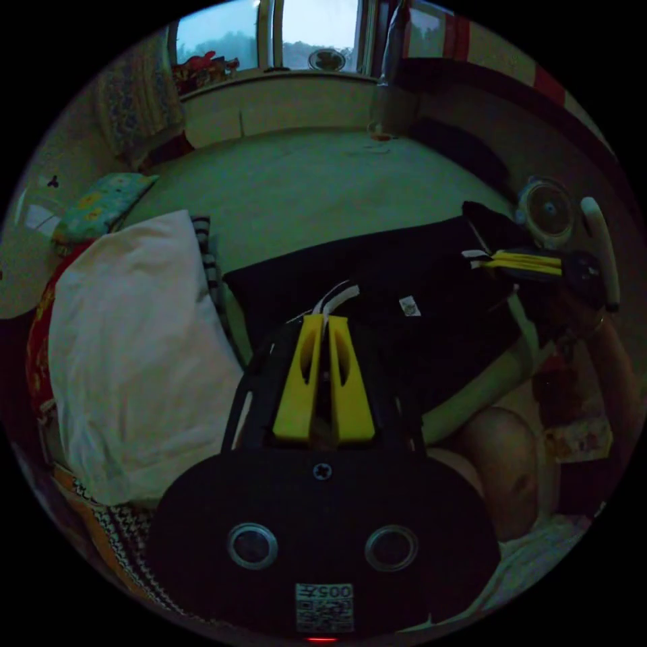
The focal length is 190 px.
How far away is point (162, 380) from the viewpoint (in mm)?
194

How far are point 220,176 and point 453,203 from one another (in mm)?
971

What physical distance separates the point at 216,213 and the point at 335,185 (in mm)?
398

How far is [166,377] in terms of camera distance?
197mm

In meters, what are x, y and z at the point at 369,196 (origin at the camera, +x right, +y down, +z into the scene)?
(0.137, -0.428, 0.511)

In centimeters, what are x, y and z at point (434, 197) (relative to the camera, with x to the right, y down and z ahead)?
(41.3, -51.1, 55.4)

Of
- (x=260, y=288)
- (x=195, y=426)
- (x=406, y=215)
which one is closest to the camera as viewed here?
(x=195, y=426)

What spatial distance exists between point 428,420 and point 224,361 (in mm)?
346

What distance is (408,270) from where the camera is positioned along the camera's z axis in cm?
36.7

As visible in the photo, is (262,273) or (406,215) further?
(406,215)

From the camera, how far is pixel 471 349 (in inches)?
12.20

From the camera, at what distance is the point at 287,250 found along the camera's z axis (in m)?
0.399

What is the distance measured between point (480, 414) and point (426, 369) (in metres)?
0.184

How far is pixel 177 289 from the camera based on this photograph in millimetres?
235

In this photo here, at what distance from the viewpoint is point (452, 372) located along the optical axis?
297 mm

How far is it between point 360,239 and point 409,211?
0.863 feet

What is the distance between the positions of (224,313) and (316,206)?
38.6 cm

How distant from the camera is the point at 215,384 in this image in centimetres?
23.2

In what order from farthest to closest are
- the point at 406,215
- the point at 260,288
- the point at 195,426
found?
the point at 406,215 → the point at 260,288 → the point at 195,426

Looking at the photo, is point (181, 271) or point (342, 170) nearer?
point (181, 271)

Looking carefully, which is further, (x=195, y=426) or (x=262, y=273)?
(x=262, y=273)

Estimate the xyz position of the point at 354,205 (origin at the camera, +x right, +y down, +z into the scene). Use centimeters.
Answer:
(7.9, -36.5, 48.2)

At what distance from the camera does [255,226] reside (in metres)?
0.428
